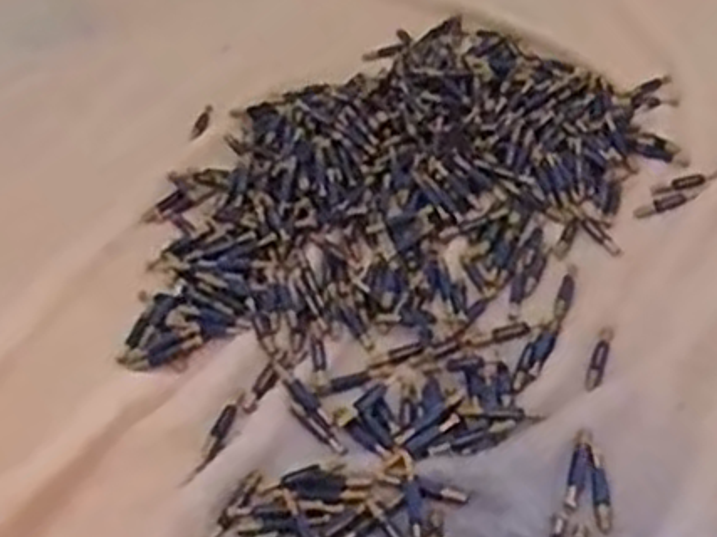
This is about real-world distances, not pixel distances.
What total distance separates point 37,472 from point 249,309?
0.435 ft

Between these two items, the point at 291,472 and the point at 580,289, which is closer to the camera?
the point at 291,472

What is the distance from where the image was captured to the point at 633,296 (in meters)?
0.55

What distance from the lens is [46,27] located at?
0.83 m

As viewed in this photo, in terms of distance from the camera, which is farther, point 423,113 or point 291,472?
point 423,113

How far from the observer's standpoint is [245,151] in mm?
672

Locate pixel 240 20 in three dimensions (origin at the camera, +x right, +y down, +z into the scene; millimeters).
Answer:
(-87, -184, 805)

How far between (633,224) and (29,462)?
0.33 meters

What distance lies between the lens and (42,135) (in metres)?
0.74

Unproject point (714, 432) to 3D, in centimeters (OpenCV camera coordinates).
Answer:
(15.7, 7.2, 48.4)

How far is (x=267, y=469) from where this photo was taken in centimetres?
49.4

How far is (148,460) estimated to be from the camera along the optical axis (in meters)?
0.50

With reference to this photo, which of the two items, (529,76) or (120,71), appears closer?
(529,76)

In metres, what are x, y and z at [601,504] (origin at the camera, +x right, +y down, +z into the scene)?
(0.101, 0.098, 0.460)

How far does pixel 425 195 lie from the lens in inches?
24.49

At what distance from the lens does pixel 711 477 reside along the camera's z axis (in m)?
0.47

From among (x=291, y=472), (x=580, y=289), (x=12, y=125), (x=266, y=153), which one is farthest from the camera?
(x=12, y=125)

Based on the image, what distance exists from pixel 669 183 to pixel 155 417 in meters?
0.31

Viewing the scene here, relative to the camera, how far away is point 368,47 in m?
0.76

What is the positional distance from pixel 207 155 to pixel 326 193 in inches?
3.76

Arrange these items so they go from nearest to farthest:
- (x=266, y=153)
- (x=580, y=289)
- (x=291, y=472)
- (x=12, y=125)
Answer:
(x=291, y=472) < (x=580, y=289) < (x=266, y=153) < (x=12, y=125)

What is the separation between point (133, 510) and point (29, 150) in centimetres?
32.4

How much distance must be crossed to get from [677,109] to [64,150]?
0.40 m
